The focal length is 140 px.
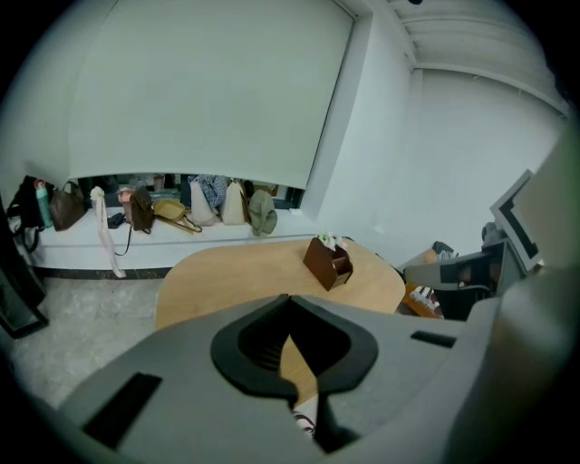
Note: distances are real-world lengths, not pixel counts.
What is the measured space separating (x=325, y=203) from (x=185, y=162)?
996mm

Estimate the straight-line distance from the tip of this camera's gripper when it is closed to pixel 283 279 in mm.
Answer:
321

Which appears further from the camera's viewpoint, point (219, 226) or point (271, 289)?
point (219, 226)

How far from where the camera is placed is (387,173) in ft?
4.500

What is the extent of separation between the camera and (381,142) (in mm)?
1070

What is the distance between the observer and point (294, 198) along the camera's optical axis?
1.313m

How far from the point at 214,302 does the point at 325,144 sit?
120.7 cm

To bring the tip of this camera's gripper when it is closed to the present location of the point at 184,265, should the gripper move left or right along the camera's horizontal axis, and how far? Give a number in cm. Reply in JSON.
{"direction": "left", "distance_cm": 32.2}

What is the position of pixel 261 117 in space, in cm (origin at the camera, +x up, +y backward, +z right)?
(69.1, -70.0, -17.3)

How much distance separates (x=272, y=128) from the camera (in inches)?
30.27

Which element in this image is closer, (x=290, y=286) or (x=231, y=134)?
(x=290, y=286)

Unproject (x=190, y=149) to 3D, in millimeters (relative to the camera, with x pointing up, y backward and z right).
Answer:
(438, -599, -546)

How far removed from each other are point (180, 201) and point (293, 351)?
976 mm

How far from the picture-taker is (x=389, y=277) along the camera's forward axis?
572 mm

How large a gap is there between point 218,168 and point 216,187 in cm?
19.1

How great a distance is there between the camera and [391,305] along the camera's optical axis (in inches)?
15.94

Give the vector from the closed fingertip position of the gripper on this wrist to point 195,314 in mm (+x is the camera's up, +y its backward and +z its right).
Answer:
(-136, -127, -215)

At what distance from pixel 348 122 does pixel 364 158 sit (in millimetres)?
371

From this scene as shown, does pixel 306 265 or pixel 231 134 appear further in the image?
pixel 231 134

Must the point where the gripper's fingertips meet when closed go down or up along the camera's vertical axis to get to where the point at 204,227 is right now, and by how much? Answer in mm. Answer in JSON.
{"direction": "up", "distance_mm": 59}

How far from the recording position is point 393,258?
1461 millimetres

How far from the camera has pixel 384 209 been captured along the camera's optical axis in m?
1.541

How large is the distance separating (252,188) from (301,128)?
0.621m

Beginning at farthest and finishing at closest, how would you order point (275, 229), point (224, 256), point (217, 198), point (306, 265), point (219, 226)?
point (275, 229)
point (219, 226)
point (217, 198)
point (306, 265)
point (224, 256)

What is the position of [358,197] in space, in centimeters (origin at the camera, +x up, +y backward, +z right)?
(31.6, -125.6, 68.2)

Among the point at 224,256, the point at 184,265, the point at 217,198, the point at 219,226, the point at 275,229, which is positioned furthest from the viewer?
the point at 275,229

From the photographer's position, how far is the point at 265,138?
2.566ft
